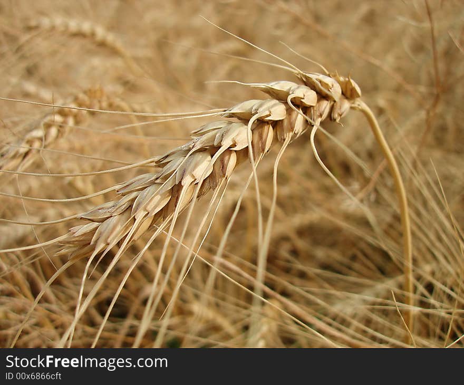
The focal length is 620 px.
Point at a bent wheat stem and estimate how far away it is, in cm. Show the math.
Location: (402, 211)
Edge pixels: (362, 101), (411, 342)
Size in the image = √((411 − 362)² + (342 − 101)²) = 246 px
Physical size ≈ 6.7 cm
Distance from the camera = focal length × physical size ÷ size in the image = 620 × 6.7 ÷ 246 = 16.9 cm
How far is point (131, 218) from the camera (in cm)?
12.6
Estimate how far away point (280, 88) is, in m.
0.138
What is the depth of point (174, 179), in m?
0.129
